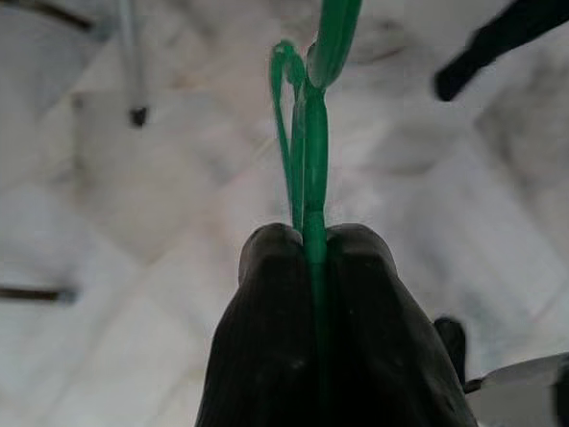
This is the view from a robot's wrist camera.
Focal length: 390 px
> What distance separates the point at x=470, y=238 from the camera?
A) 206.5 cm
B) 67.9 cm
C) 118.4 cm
B
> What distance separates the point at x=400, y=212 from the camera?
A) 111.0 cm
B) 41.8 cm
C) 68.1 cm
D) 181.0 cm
C
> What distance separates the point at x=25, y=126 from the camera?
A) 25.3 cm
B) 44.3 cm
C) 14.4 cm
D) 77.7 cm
D
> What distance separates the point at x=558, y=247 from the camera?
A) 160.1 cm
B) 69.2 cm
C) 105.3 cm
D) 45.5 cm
B
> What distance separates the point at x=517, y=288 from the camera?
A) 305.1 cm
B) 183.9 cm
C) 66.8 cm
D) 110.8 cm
C
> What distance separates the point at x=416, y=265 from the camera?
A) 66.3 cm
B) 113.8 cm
A
